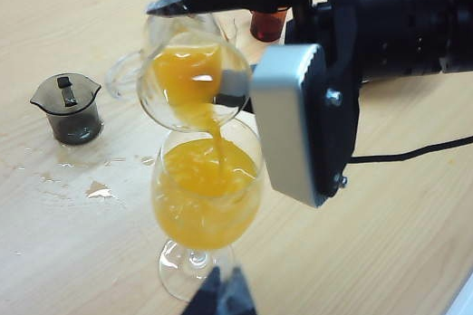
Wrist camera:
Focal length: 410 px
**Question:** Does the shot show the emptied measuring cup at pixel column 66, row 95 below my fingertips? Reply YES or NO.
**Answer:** NO

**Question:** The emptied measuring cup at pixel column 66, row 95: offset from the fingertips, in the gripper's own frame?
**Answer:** 21.8 cm to the left, 12.3 cm down, 35.6 cm forward

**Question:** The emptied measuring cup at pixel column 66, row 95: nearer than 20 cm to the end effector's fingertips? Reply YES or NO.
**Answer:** NO

